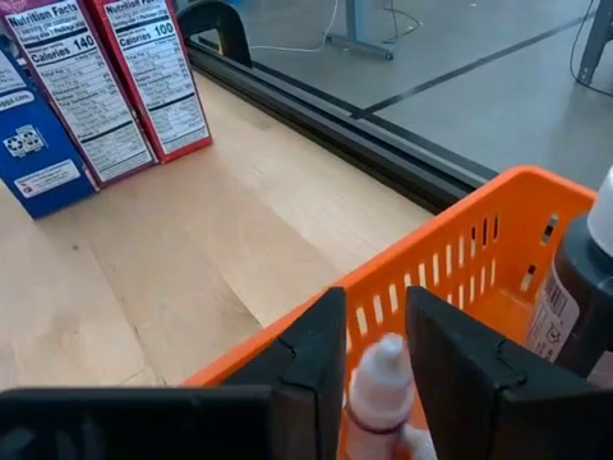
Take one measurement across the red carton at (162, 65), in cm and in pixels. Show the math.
Physical size ≈ 3.9 cm
Endpoints: (127, 81), (184, 56)
Size in pixels = √((184 - 127)² + (81 - 56)²) = 62 px
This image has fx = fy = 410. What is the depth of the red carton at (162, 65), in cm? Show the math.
Distance from the camera = focal length · physical size / size in pixels = 410 · 3.9 / 62 = 25.8 cm
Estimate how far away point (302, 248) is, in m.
0.220
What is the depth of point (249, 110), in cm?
35.2
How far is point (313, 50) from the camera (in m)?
2.950
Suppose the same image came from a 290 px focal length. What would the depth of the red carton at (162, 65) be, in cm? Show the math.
Distance from the camera = focal length · physical size / size in pixels = 290 · 3.9 / 62 = 18.2 cm
